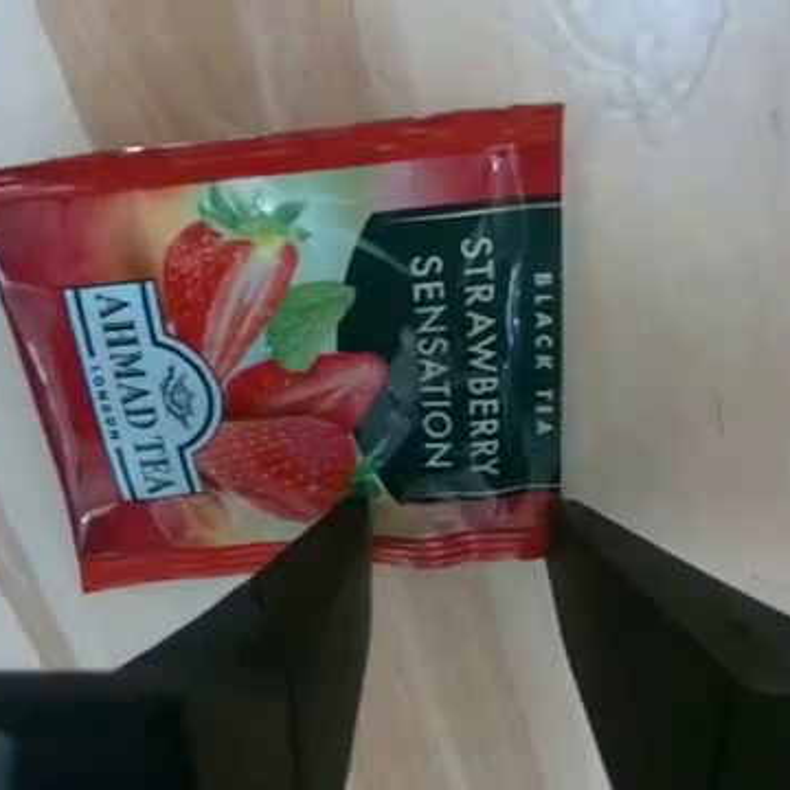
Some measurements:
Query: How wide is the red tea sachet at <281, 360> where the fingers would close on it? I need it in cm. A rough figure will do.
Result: 6 cm
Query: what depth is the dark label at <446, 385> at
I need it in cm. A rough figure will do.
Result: 8 cm
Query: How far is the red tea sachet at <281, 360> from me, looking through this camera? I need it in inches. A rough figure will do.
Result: 3 in
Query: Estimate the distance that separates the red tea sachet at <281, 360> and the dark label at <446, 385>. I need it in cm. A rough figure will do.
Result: 2 cm
